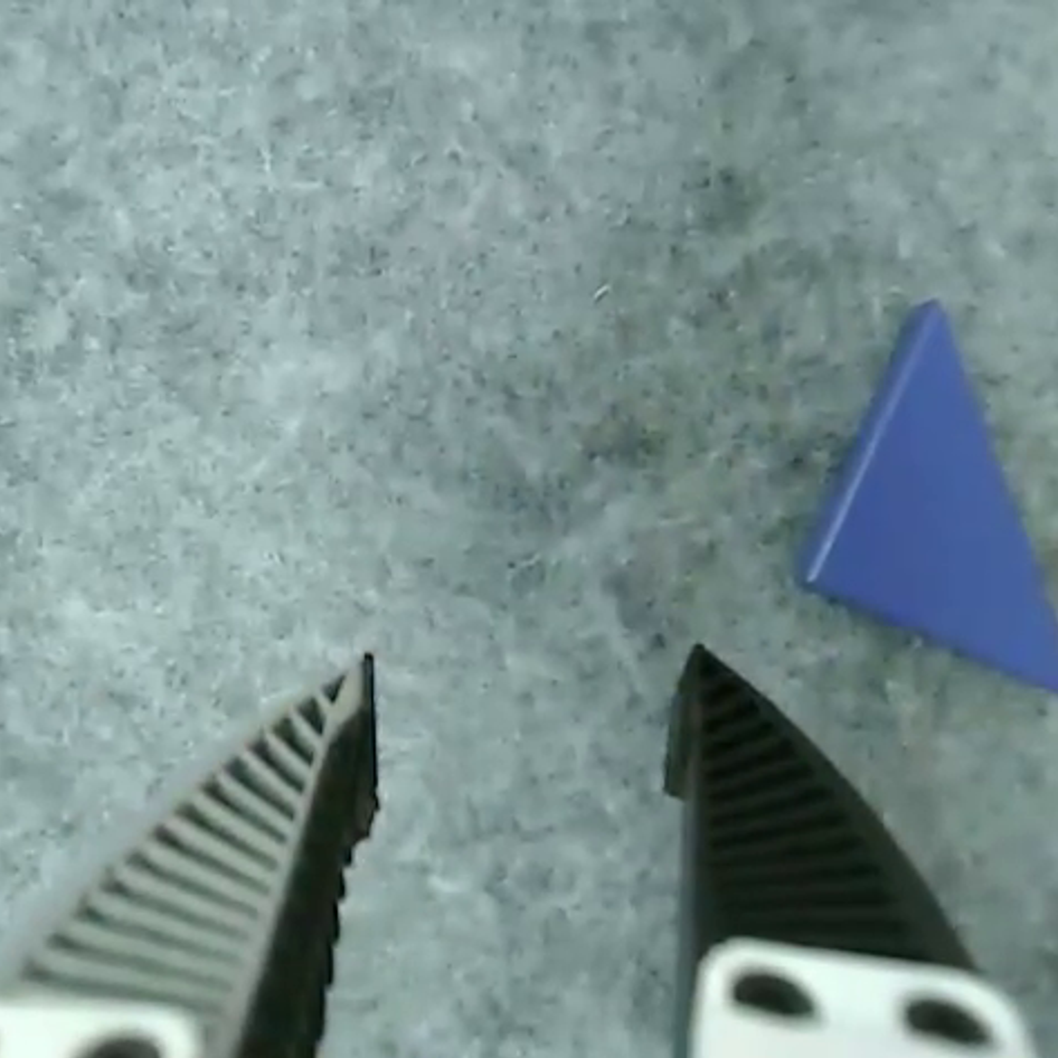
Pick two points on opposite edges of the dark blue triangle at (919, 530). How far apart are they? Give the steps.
True size ~ 3.6 cm
Edges: (802, 574), (1012, 497)
Size in pixels = sqrt((1012 - 802)**2 + (574 - 497)**2) = 224 px
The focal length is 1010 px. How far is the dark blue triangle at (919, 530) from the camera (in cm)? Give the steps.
Distance = focal length * true size / size in pixels = 1010 * 3.6 / 224 = 16.2 cm
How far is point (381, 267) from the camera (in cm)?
16.6
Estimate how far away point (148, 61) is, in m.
0.160
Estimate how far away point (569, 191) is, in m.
0.165
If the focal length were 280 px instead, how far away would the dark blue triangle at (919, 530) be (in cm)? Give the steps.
Distance = focal length * true size / size in pixels = 280 * 3.6 / 224 = 4.5 cm
